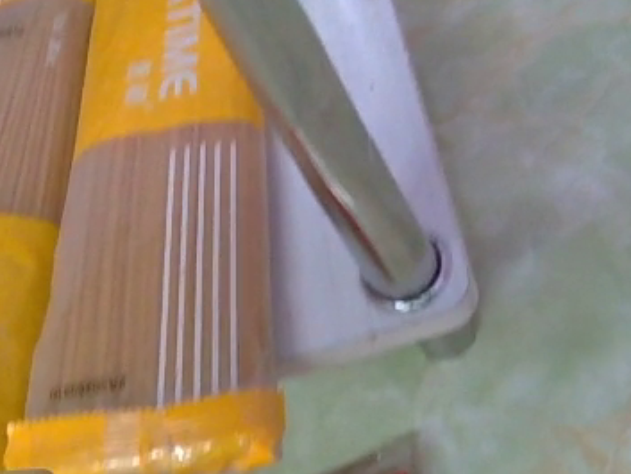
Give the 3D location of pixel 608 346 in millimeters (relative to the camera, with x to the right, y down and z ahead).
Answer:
(112, 42, 259)

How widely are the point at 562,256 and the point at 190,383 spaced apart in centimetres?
15.9

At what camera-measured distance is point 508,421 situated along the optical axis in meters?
0.261

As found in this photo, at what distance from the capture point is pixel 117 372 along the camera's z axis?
0.224m

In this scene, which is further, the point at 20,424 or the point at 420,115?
the point at 420,115

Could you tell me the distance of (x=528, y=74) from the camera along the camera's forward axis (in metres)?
0.329

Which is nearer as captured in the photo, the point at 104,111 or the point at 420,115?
the point at 420,115

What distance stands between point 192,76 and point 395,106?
81 mm

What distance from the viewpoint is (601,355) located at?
25.9 cm

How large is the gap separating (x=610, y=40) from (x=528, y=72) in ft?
0.135

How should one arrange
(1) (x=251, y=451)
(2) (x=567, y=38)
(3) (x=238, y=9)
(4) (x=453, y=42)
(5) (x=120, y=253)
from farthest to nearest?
(4) (x=453, y=42), (2) (x=567, y=38), (5) (x=120, y=253), (1) (x=251, y=451), (3) (x=238, y=9)

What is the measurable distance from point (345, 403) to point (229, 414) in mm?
92

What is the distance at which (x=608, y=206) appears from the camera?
28.4cm

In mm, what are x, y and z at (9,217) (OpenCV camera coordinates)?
(-118, -8, 279)

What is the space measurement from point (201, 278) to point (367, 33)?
0.129 metres

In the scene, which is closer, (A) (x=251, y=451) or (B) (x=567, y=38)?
(A) (x=251, y=451)

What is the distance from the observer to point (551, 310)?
27.4cm

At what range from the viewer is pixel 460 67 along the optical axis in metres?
0.347

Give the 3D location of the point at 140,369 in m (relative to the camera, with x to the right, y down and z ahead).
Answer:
(-0.054, 0.041, 0.222)

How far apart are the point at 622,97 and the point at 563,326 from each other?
11.2cm

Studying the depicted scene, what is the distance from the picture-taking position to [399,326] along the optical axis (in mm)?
226

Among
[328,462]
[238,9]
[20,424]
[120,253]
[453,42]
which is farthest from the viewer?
[453,42]

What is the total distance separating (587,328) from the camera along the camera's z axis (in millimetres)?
265
